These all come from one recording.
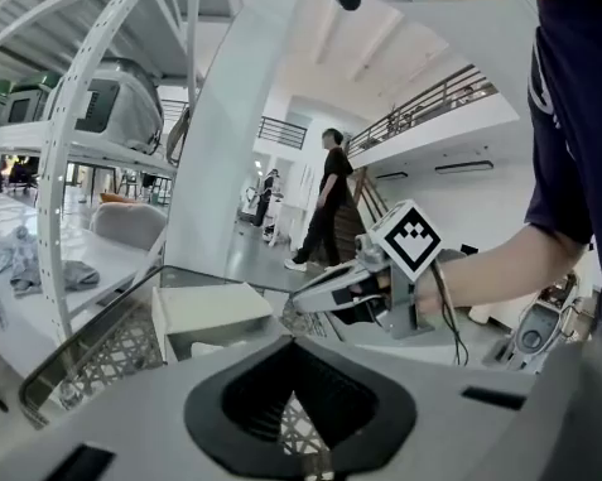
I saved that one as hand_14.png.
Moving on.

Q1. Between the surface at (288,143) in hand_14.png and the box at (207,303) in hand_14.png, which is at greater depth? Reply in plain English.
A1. When the surface at (288,143) in hand_14.png and the box at (207,303) in hand_14.png are compared by camera distance, the farther is the surface at (288,143) in hand_14.png.

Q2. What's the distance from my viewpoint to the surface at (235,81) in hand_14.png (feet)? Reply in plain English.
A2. The photo places the surface at (235,81) in hand_14.png at a depth of 2 feet.

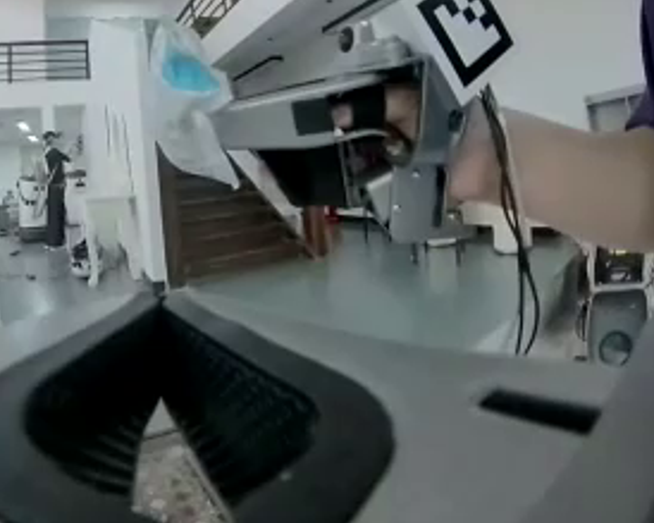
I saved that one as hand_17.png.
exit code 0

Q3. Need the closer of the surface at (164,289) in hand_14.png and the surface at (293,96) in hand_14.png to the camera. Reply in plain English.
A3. From the camera's viewpoint, the closer of the surface at (164,289) in hand_14.png and the surface at (293,96) in hand_14.png is the surface at (164,289) in hand_14.png.

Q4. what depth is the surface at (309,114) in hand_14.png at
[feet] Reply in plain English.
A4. The surface at (309,114) in hand_14.png lies at roughly 18 feet from the camera.

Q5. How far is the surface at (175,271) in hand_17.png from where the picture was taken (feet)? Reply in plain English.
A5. From the look of it, the surface at (175,271) in hand_17.png is 9 feet from the camera.

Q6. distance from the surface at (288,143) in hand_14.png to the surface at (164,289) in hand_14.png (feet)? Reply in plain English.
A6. From the surface at (288,143) in hand_14.png to the surface at (164,289) in hand_14.png it is 21 feet.

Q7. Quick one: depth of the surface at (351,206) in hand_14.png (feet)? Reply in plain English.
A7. Seen from the camera, the surface at (351,206) in hand_14.png lies at a depth of 14 feet.

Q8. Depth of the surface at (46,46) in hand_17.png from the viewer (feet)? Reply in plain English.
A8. The surface at (46,46) in hand_17.png lies at roughly 13 feet from the camera.

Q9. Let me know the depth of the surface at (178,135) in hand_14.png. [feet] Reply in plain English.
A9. The distance between the lens and the surface at (178,135) in hand_14.png is 2 feet.

